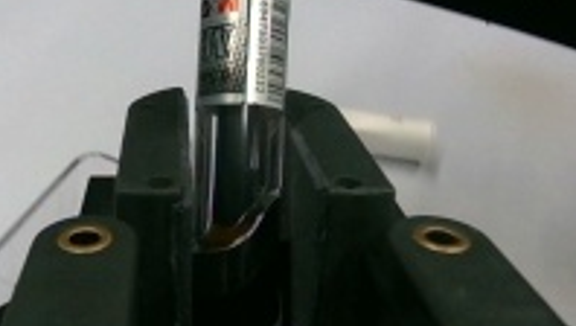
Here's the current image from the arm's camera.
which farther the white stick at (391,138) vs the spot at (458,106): spot at (458,106)
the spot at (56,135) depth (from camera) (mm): 344
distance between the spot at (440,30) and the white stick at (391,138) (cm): 18
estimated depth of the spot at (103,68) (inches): 16
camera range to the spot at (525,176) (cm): 40
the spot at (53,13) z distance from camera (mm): 438
